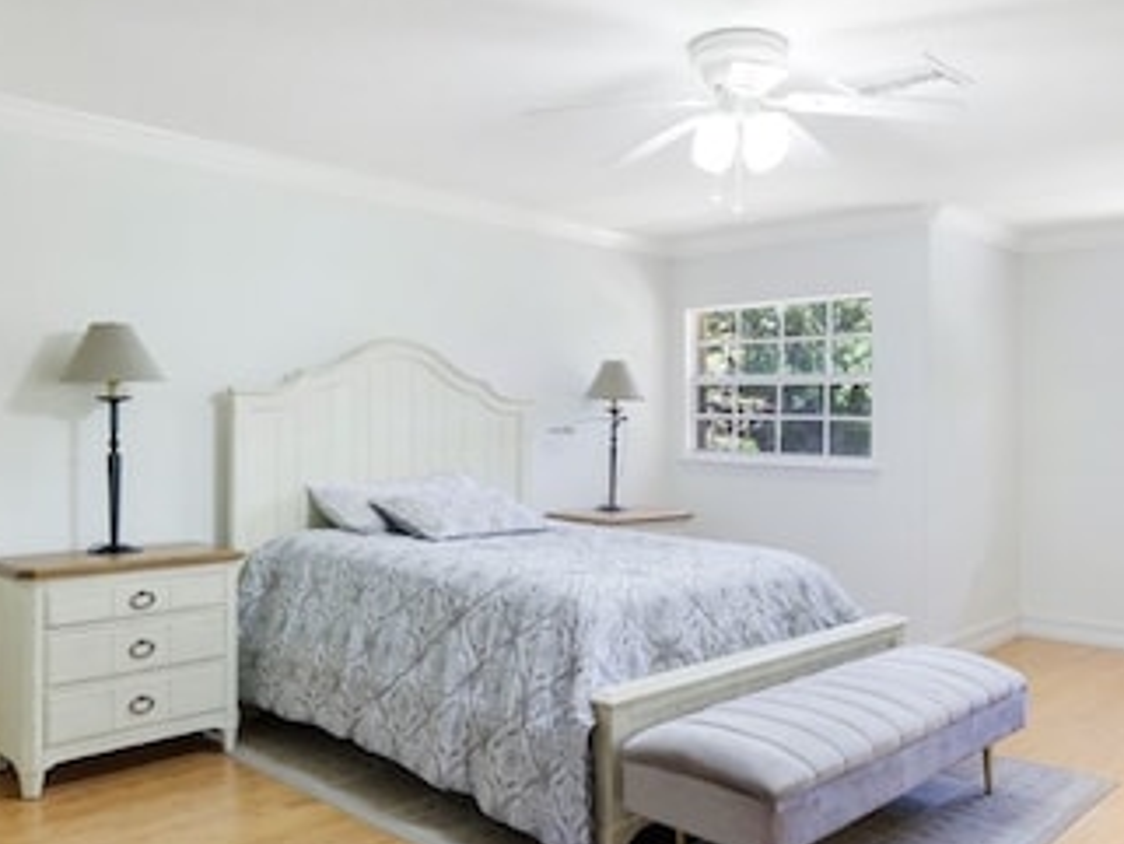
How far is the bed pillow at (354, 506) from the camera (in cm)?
429.7
